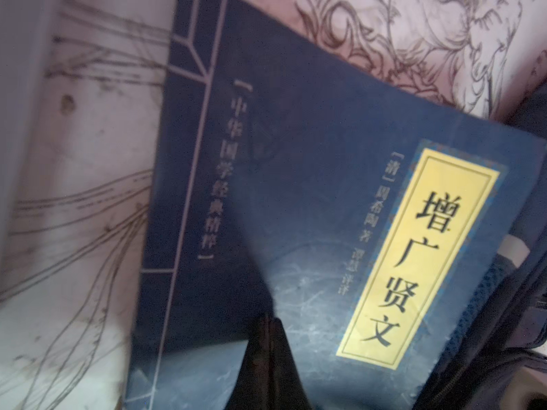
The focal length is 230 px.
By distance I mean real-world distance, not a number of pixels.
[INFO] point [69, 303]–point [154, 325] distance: 1.0 inches
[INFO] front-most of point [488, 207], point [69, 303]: point [69, 303]
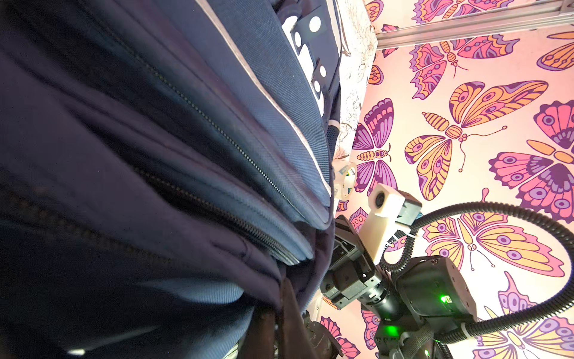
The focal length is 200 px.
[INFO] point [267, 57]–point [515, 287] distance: 27.8 inches
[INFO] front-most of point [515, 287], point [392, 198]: point [392, 198]
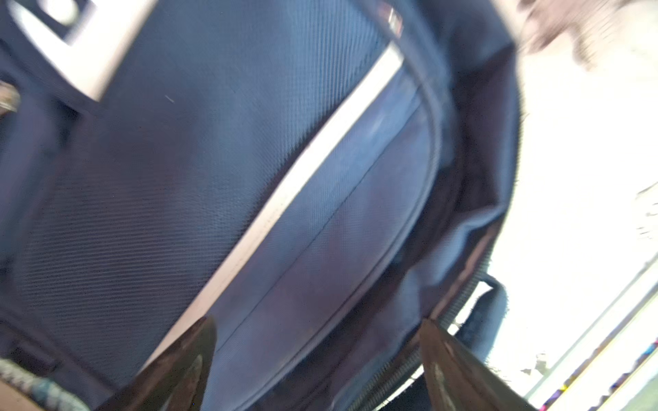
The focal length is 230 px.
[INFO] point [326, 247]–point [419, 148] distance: 2.2 inches
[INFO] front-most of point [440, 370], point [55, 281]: point [440, 370]
